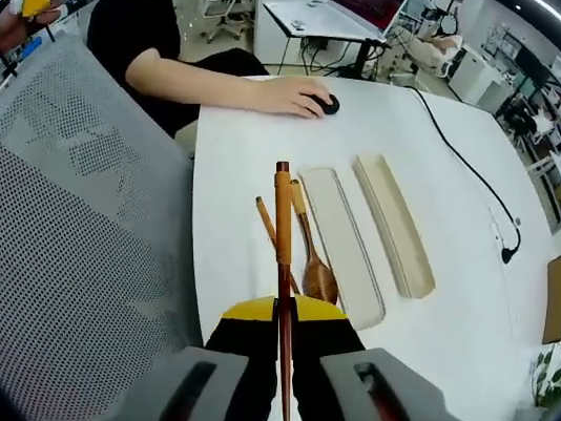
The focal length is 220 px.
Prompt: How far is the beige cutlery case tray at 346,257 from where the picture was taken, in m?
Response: 0.280 m

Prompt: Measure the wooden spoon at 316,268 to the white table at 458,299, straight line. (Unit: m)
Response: 0.266 m

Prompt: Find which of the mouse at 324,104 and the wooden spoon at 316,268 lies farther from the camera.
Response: the mouse

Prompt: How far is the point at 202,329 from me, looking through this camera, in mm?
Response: 225 mm

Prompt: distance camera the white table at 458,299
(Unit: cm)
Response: 26.0 cm

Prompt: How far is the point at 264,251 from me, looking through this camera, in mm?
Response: 275 mm

